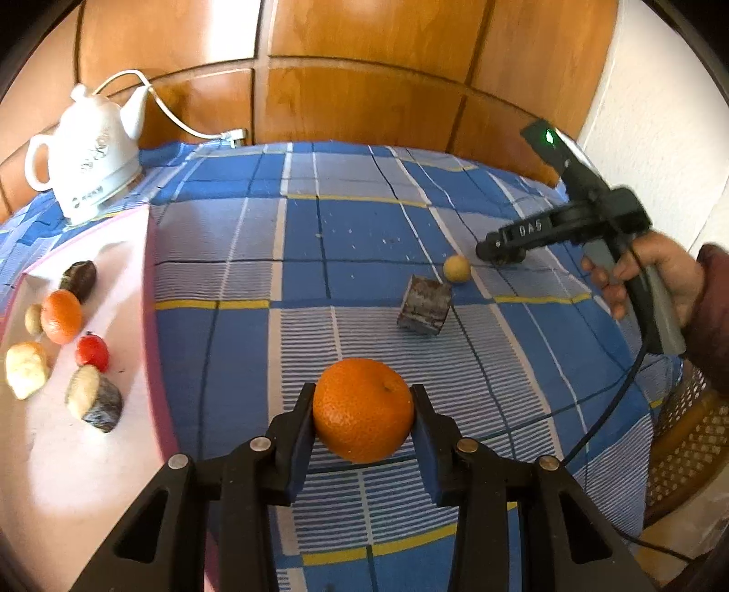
From the camera's viewpoint, is the surface at (342, 337) closer in than the surface at (531, 320)? -> Yes.
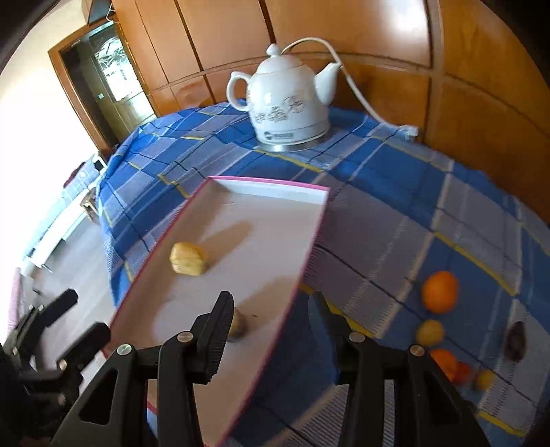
From the camera's viewpoint, is the surface at (178, 183) closer in than the surface at (440, 203)? -> No.
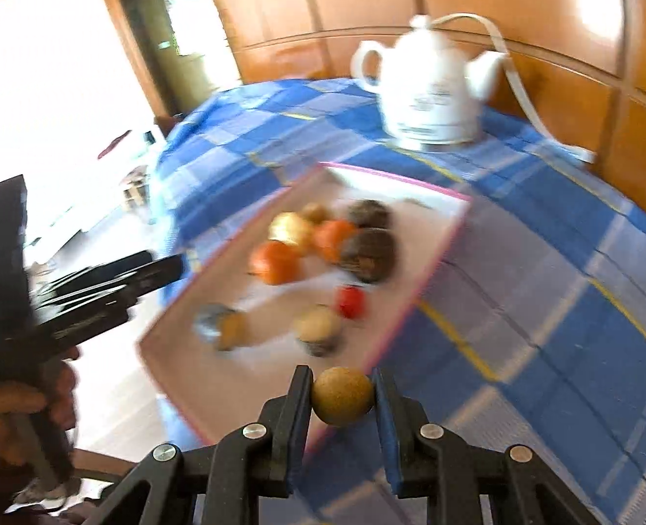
From the camera's viewpoint, is the surface at (253, 238) closer in than the surface at (571, 409)? -> No.
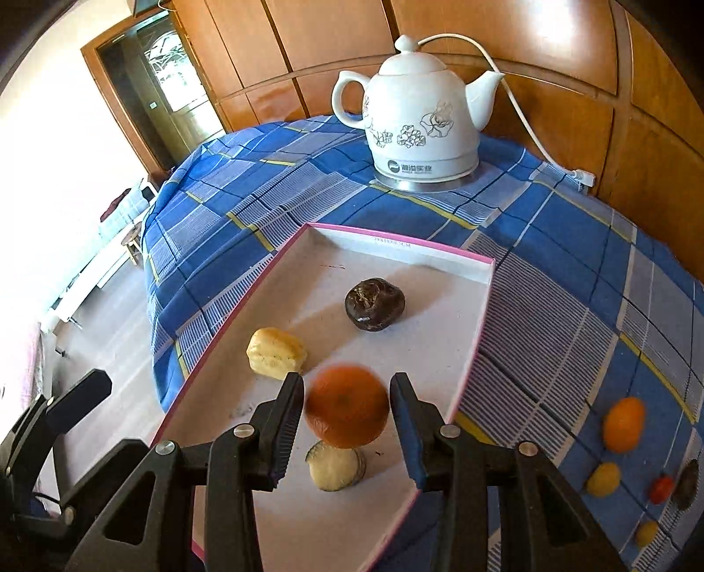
From the camera's viewpoint, is the surface at (393, 397) closer in than the surface at (379, 187)? -> Yes.
